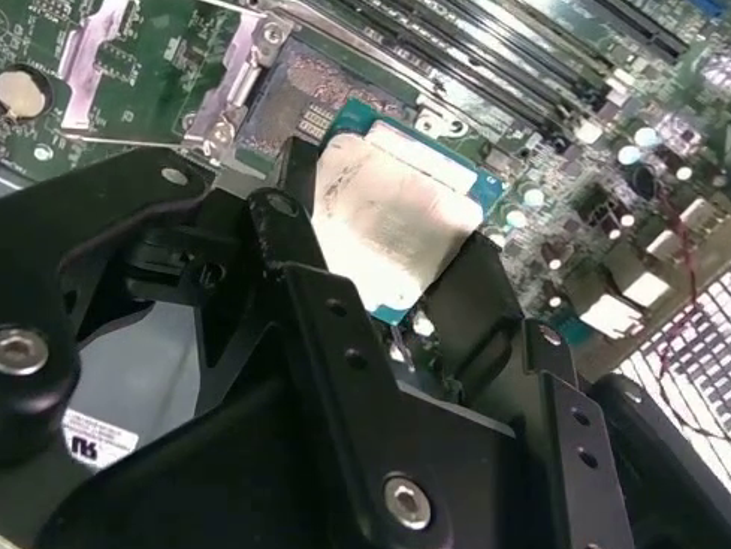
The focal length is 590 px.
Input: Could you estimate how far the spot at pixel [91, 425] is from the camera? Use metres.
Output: ~0.196 metres
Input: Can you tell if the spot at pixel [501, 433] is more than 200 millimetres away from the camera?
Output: no
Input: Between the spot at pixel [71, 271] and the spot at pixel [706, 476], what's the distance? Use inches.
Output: ~4.2 inches
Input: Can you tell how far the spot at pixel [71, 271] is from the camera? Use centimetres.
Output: ~8.0 centimetres
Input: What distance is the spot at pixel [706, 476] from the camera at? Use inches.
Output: ~4.1 inches
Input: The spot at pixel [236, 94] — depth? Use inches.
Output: ~9.0 inches
